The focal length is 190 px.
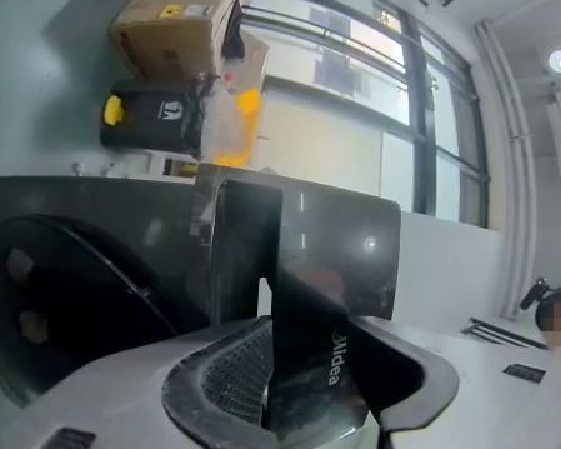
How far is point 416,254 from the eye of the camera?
1.398m

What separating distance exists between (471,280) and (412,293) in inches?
47.26

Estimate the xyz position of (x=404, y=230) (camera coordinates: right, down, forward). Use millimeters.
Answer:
(1011, 55, 1357)

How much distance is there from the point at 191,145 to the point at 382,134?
184.9 cm

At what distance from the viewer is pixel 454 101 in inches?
79.10

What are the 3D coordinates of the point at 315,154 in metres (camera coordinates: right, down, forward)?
(0.293, -0.605, 1.549)

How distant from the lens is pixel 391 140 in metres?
1.733

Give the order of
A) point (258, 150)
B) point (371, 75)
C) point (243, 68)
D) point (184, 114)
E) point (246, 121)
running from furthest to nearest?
point (371, 75) > point (258, 150) > point (243, 68) > point (246, 121) > point (184, 114)

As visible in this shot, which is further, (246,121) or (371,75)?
(371,75)

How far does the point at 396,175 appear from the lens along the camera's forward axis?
1756 millimetres

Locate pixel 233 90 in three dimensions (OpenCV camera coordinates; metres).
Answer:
(-0.271, -0.711, 0.889)

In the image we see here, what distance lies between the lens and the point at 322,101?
151.5 cm

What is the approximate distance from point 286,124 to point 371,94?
1063mm

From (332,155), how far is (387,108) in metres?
0.976

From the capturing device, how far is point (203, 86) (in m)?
0.668

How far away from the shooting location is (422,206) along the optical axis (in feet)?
5.706

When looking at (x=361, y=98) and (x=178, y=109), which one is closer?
(x=178, y=109)

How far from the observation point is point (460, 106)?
6.740 ft

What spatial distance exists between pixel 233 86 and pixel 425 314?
244.1 cm

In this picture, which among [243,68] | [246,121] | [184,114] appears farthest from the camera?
[243,68]

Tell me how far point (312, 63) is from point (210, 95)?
1.451 meters

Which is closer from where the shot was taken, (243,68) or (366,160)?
(243,68)

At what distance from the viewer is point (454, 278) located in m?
1.534
